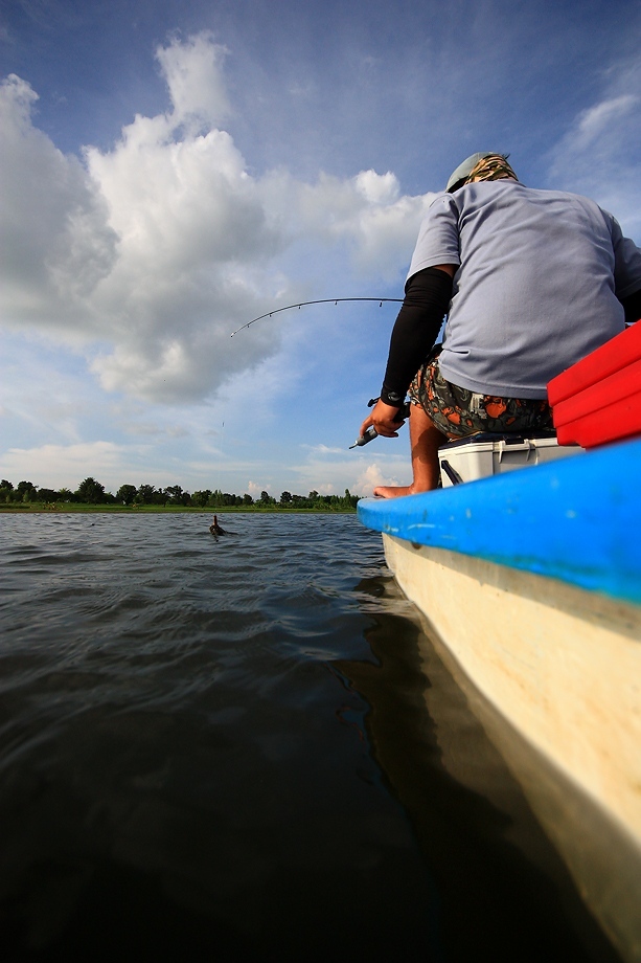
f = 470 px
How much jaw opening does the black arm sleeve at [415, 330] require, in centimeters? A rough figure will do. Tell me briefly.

The black arm sleeve at [415, 330] measures 11 cm across.

